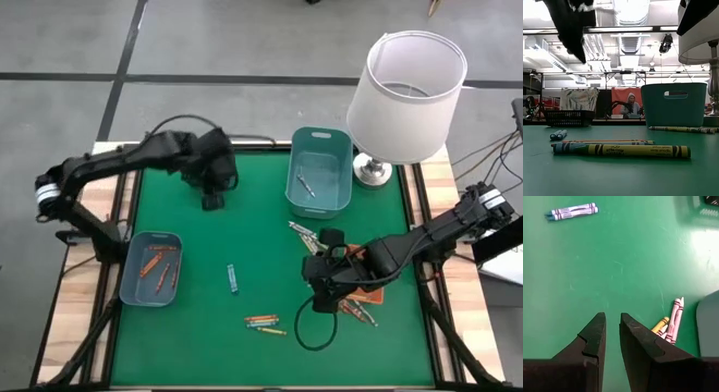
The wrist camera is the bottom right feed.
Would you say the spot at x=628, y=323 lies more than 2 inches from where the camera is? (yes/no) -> yes
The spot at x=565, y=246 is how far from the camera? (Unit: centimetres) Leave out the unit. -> 28.0
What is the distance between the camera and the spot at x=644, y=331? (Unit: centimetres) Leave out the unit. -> 8.2
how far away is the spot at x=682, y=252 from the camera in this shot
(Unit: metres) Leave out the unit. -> 0.359
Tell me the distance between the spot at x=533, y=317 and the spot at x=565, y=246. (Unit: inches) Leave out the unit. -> 4.9
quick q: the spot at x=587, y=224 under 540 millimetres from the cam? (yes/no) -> yes
